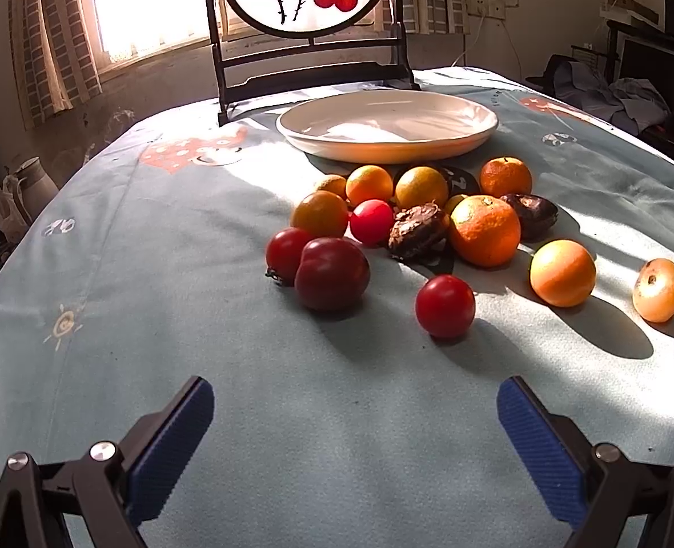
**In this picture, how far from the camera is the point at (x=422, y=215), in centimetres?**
20.5 cm

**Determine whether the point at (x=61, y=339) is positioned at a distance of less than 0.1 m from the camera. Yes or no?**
no

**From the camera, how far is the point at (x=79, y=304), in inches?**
8.4 in

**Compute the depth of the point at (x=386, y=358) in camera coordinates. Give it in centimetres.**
16.3 cm

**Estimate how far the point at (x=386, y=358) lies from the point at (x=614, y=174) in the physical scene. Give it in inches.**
13.1 in

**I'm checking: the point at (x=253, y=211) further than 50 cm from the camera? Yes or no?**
no

